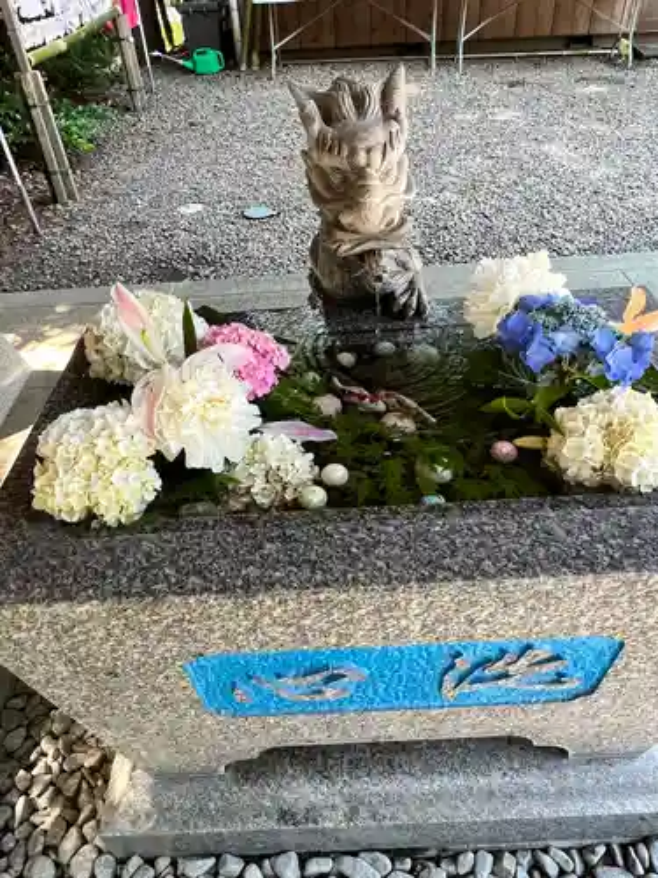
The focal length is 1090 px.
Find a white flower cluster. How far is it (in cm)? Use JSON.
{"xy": [95, 466], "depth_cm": 128.4}
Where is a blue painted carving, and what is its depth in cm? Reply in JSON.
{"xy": [402, 676], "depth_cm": 137.6}
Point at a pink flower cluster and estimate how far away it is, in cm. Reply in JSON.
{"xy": [260, 353], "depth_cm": 149.0}
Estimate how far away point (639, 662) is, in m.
1.361
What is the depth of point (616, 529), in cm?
125.1
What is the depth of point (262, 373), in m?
1.466
